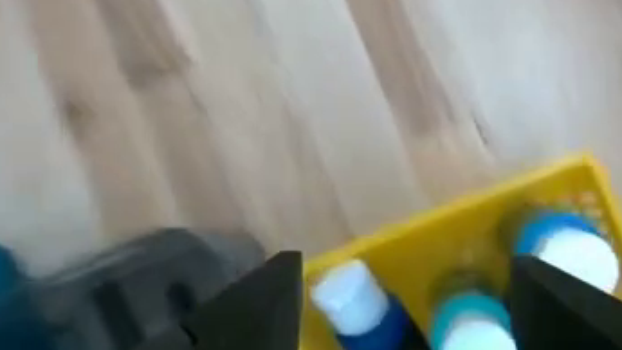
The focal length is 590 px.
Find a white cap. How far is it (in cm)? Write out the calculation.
Pixel: (348, 296)
Endpoints: (330, 271), (372, 327)
Apparent span = √((372 − 330)² + (327 − 271)²) = 70 px
Real span ≈ 3.0 cm
Distance = focal length × real span ÷ apparent span = 590 × 3.0 ÷ 70 = 25.3 cm
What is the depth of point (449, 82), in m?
0.31
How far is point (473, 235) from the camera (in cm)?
30.3
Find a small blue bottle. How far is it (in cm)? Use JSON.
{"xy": [377, 332], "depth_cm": 25.1}
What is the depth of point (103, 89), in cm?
33.3
